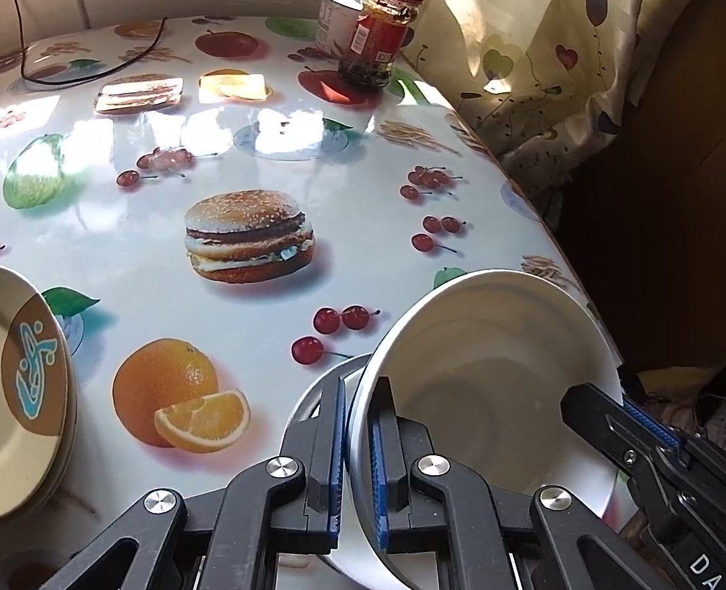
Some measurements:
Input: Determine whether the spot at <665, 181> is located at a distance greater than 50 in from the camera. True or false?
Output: False.
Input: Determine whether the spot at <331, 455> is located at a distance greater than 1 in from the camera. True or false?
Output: True.
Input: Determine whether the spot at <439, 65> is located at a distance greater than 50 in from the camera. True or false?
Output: False.
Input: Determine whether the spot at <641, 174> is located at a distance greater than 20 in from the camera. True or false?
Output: True.
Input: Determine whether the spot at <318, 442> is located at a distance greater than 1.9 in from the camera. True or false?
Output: True.
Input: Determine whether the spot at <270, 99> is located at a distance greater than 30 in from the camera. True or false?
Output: False.
